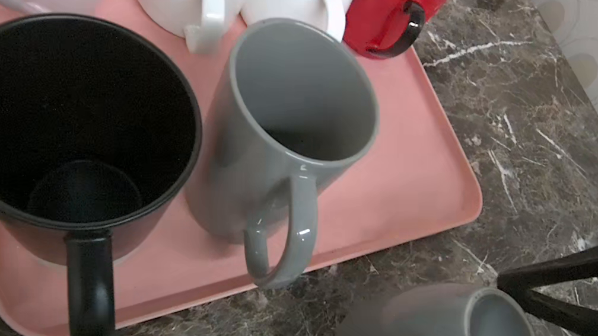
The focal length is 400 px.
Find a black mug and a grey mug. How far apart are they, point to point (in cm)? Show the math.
Black mug: at (68, 114), depth: about 20.0 cm
Grey mug: at (293, 111), depth: about 24.0 cm
Gap across the image: about 11.3 cm
Depth gap = 24.0 - 20.0 = 4.0 cm
Total distance = sqrt(gap across the image^2 + depth gap^2) = sqrt(11.3^2 + 4.0^2) = 12.0 cm
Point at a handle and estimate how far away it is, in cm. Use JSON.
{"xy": [277, 277], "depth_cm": 18.8}
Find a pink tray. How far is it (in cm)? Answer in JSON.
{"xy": [408, 192], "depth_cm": 35.3}
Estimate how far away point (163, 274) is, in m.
0.240
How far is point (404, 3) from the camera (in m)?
0.340
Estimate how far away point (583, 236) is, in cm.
45.0
